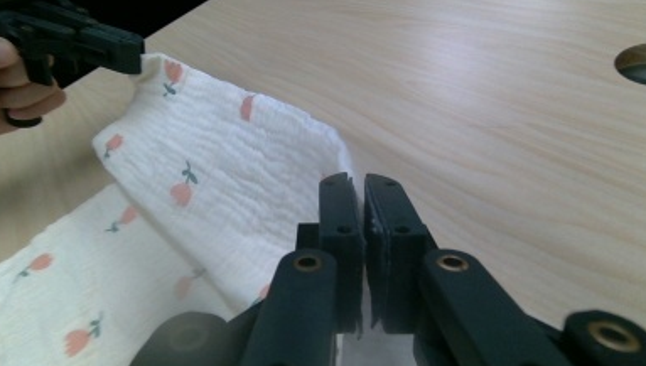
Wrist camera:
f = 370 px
> Estimate the camera's range to the spot at pixel (x=513, y=267).
Estimated at 183 millimeters.
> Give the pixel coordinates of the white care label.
I can't find the white care label in this picture.
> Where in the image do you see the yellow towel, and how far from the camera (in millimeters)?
There isn't a yellow towel in this view.
